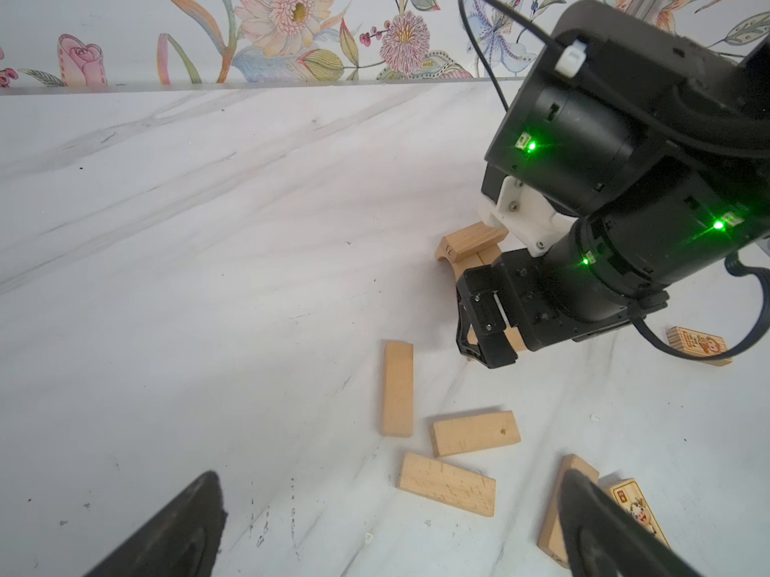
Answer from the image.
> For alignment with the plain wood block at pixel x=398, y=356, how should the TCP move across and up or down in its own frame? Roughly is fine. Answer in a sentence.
To center the plain wood block at pixel x=398, y=356 on the tool axis, the gripper moves 0.01 m to the right and 0.10 m down.
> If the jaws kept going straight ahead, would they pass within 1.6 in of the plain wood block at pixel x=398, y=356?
No
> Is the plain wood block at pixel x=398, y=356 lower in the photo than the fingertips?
No.
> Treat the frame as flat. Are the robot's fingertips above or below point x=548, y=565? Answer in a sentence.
The robot's fingertips appear above point x=548, y=565 in the frame.
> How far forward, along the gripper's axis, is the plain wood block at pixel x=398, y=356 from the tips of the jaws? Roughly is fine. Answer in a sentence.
In the gripper's forward direction, the gap from the tips to the plain wood block at pixel x=398, y=356 measures 0.19 m.
